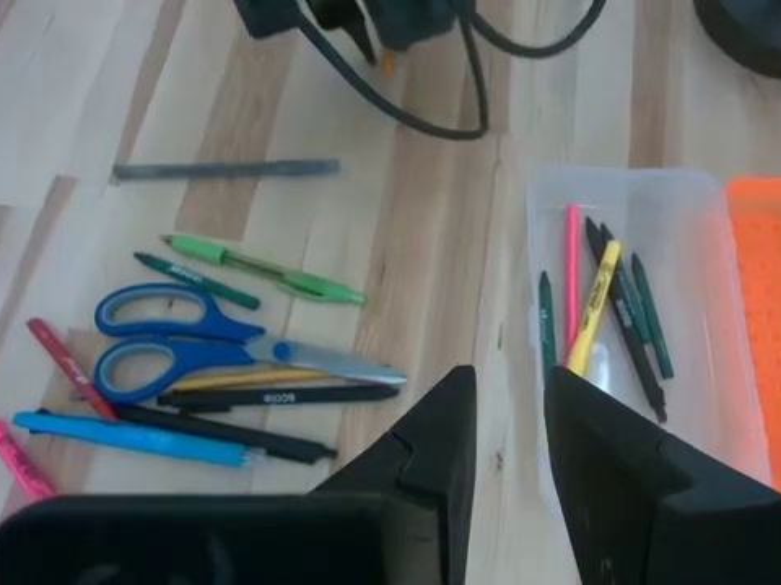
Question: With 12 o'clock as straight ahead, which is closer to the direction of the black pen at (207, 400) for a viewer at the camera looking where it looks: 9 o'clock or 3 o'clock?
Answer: 9 o'clock.

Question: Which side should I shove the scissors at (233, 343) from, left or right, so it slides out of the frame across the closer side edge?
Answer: Right.

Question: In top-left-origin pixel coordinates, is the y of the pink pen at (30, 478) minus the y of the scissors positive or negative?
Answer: Positive.

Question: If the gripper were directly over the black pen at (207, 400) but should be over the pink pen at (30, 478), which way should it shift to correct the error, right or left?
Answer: Left.

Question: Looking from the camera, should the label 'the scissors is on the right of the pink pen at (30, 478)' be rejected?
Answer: No.

